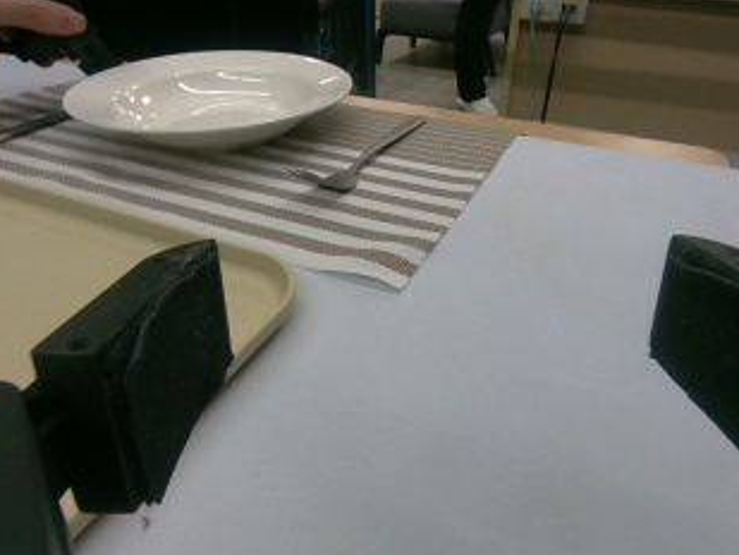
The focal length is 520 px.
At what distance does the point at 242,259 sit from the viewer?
0.261m

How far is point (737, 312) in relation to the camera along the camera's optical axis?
0.242ft

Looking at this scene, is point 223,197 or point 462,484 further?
point 223,197

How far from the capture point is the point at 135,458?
72mm

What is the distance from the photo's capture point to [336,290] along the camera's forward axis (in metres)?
0.254

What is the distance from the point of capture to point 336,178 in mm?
352

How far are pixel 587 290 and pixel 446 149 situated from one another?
19.0 cm

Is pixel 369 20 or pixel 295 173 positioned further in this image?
pixel 369 20

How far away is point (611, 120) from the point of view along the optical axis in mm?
1428

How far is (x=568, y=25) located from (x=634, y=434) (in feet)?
4.765

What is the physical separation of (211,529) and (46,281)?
163mm

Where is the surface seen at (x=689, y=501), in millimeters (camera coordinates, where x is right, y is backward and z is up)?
(102, -158, -71)

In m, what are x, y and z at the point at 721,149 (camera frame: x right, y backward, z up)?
(0.963, -1.354, 0.351)

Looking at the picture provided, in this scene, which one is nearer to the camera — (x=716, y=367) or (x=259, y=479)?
(x=716, y=367)

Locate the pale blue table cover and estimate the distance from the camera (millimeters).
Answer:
(517,350), 217 millimeters

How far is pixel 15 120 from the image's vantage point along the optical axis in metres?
0.452

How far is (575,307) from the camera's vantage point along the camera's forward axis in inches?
9.44

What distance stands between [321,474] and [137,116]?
0.360 metres
